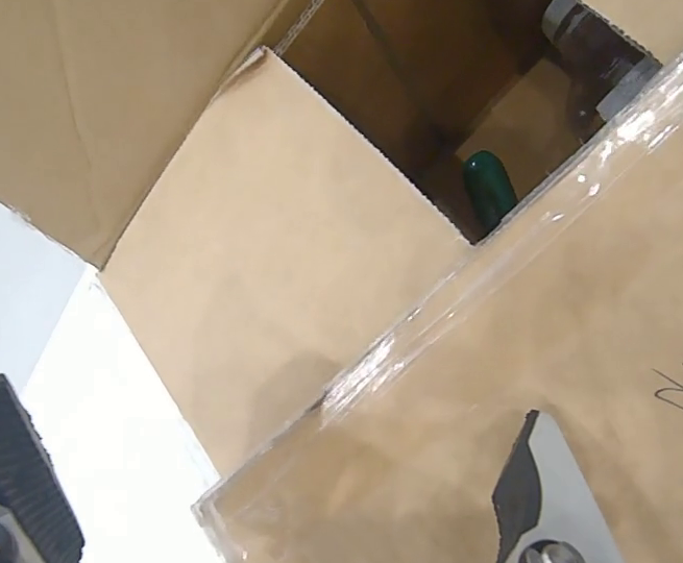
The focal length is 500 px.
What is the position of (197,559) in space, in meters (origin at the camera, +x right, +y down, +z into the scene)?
(-0.113, 0.220, 0.355)

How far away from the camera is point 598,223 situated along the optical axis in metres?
0.129

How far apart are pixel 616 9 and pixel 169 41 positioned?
0.138 metres

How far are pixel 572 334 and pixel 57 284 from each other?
152.9cm

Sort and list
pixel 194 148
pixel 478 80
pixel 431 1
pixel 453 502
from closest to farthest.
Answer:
1. pixel 453 502
2. pixel 194 148
3. pixel 431 1
4. pixel 478 80

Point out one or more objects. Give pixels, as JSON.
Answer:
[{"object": "capped bottle", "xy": [582, 43]}]

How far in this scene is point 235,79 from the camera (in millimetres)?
197

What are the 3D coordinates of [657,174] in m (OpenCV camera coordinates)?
(0.072, -0.024, 0.128)

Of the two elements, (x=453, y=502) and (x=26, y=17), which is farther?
(x=26, y=17)

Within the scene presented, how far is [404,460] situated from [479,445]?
20 millimetres

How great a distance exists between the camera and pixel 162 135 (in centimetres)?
19.2

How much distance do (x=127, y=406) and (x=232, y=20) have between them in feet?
1.097

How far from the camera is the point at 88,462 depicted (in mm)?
424

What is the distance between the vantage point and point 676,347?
122 mm

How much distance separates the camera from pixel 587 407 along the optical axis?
12.5cm

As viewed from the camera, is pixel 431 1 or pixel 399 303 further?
pixel 431 1

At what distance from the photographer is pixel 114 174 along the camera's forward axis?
0.191 metres

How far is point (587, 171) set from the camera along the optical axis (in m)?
0.130
